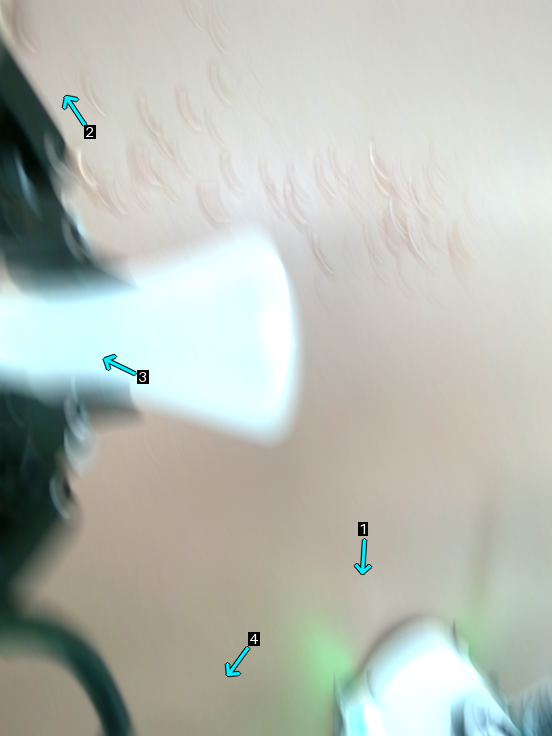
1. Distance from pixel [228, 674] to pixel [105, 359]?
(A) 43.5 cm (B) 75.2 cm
(A) 43.5 cm
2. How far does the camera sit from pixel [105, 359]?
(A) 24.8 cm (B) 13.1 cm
(B) 13.1 cm
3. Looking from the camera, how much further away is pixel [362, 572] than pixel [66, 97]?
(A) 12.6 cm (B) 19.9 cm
(B) 19.9 cm
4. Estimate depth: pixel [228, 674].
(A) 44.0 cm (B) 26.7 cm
(A) 44.0 cm
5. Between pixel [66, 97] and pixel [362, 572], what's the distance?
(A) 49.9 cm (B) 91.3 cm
(A) 49.9 cm
